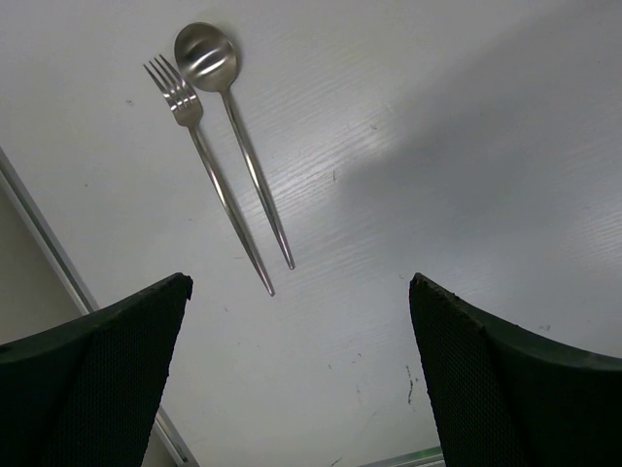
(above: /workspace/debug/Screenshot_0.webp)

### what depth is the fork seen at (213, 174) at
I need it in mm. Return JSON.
{"result_mm": 334}

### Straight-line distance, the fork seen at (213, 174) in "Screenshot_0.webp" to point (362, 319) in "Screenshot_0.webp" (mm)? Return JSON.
{"result_mm": 184}

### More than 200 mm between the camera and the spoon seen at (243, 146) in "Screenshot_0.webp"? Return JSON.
{"result": true}

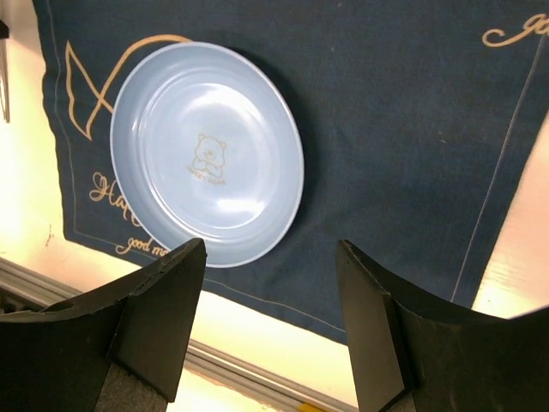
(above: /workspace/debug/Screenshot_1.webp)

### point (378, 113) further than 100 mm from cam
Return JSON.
{"result": true}

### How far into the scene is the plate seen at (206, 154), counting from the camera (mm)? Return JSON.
{"result_mm": 319}

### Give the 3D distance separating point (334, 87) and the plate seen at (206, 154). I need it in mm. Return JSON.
{"result_mm": 134}

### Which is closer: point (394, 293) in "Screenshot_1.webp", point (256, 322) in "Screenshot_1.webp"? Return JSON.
{"result": "point (394, 293) in \"Screenshot_1.webp\""}

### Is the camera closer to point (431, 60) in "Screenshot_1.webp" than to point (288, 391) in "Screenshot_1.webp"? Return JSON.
{"result": true}

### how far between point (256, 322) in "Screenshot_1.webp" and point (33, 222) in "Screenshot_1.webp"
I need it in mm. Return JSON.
{"result_mm": 345}

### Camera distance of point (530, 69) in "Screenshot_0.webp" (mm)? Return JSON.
{"result_mm": 265}

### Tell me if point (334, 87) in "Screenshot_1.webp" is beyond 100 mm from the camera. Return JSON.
{"result": true}

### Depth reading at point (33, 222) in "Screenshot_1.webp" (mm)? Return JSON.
{"result_mm": 457}

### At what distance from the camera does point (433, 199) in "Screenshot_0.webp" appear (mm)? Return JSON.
{"result_mm": 302}

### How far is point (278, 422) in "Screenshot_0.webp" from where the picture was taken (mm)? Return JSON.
{"result_mm": 393}

